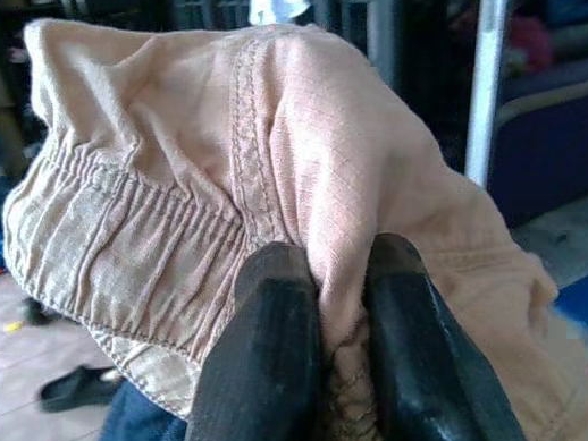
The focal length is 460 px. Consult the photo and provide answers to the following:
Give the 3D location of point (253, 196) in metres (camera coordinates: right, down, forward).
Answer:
(-0.009, -0.005, 0.102)

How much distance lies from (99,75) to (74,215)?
0.036m

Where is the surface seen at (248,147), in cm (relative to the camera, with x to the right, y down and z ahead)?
(-1.0, -1.6, 10.4)

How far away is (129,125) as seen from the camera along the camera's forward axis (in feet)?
0.376

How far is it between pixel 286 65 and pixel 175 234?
1.81 inches

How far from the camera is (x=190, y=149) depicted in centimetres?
11.3

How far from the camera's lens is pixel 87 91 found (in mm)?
119

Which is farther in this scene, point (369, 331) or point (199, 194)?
point (199, 194)

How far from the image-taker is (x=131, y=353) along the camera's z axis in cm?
11.6

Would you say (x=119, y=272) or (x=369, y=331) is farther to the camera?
(x=119, y=272)

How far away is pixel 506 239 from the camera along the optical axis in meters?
0.130

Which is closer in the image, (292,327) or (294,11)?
(292,327)

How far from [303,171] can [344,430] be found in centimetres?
4.7

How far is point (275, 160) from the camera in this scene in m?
0.098

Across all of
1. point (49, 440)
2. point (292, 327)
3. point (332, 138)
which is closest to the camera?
point (292, 327)

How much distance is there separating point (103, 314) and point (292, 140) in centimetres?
6.0

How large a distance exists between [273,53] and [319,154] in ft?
0.113

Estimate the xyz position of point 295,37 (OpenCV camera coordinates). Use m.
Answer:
(0.000, -0.042, 0.106)

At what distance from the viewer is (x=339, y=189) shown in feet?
0.266

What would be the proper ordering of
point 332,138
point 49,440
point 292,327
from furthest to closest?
point 49,440, point 332,138, point 292,327

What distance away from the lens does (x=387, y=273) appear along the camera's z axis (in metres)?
0.072

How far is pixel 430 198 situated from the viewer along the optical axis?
0.117 meters

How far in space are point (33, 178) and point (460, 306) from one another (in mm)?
112
